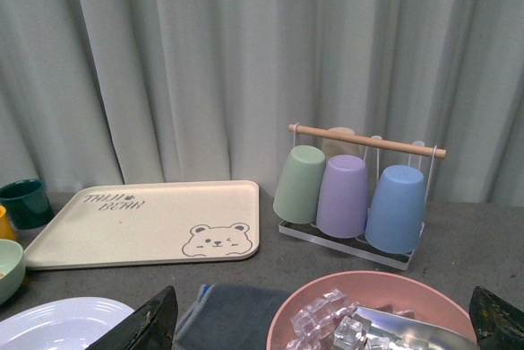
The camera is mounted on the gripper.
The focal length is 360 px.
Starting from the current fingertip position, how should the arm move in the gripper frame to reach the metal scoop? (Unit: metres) right by 0.134, down by 0.184 and forward by 0.133
